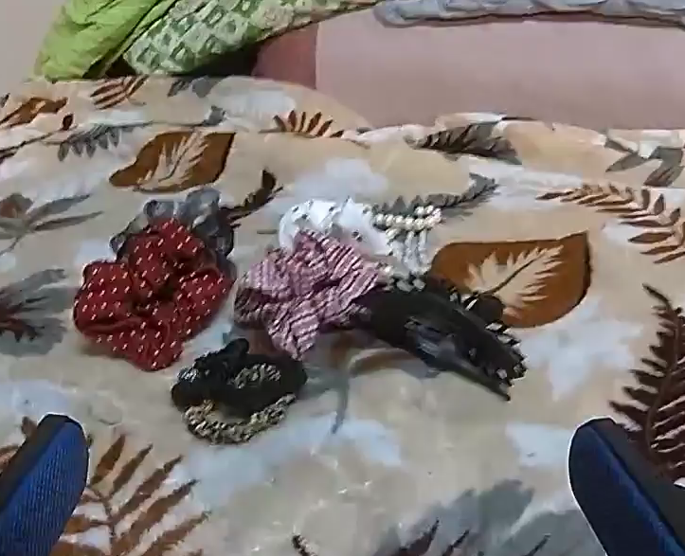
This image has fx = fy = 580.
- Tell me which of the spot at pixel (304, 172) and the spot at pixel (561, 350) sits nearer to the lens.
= spot at pixel (561, 350)
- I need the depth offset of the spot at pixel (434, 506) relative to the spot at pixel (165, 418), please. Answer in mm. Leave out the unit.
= -56
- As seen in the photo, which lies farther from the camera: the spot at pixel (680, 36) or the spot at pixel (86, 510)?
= spot at pixel (680, 36)
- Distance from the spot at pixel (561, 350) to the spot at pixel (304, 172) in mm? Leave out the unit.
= 277
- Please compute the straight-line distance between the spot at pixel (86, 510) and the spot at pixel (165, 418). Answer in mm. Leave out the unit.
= 64
